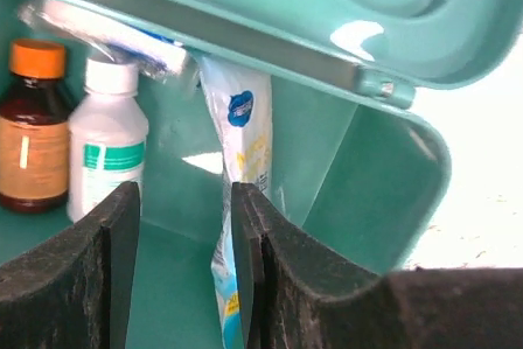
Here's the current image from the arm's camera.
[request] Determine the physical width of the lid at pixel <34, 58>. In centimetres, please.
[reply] Looks like 2.9 cm.
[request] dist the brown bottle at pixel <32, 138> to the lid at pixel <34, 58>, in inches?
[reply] Roughly 1.8 in.
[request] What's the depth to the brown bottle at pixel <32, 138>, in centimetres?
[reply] Close to 26.0 cm.
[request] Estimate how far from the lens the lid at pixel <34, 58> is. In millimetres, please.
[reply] 254 mm, roughly.
